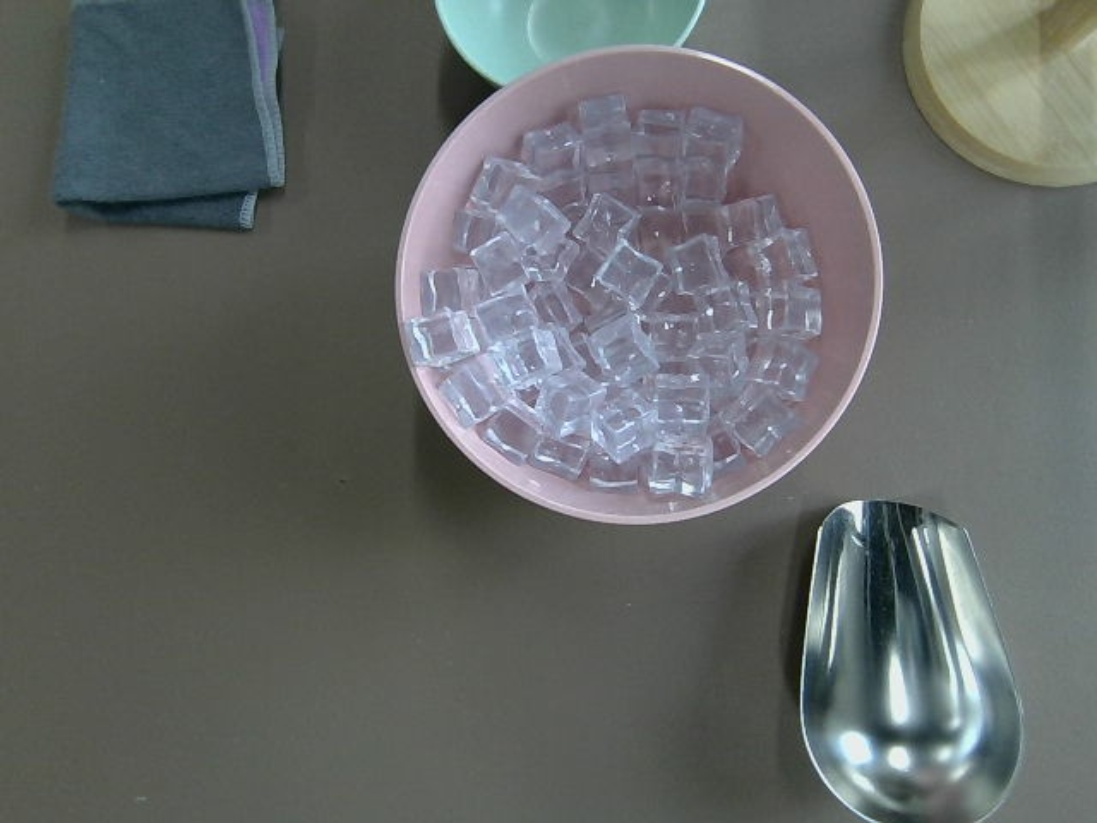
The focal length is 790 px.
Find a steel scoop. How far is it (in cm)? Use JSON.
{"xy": [909, 693], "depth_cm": 37.0}
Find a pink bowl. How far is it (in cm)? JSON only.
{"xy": [794, 158], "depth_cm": 34.2}
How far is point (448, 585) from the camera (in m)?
0.419
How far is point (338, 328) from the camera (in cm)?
43.4
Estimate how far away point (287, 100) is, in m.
0.445
